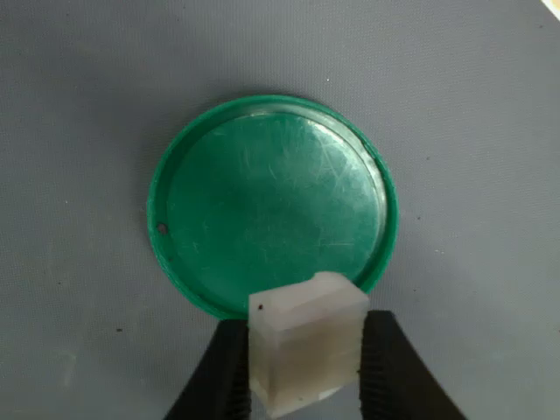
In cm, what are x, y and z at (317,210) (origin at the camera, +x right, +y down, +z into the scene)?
(1.3, 0.0, 19.0)

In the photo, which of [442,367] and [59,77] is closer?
[59,77]

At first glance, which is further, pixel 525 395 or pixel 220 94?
pixel 525 395

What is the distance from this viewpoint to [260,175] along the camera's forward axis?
0.609ft

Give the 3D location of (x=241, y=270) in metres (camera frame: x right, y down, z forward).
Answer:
(-0.015, 0.023, 0.197)

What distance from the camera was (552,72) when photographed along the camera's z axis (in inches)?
6.94

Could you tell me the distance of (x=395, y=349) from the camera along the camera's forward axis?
103mm

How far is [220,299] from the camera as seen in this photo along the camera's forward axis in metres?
0.20

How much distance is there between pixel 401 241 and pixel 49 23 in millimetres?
141

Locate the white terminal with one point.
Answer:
(306, 349)

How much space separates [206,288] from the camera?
0.20 metres

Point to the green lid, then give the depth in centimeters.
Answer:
[271,204], 18.9 centimeters

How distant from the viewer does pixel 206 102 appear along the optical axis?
18.0 cm

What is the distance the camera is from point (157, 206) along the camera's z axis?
18.8 centimetres

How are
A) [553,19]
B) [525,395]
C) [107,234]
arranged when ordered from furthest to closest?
[525,395] > [107,234] > [553,19]

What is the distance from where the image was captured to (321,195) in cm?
18.8

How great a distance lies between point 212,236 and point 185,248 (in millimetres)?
11

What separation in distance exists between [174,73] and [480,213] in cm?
11.8

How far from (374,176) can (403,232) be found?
0.03 m
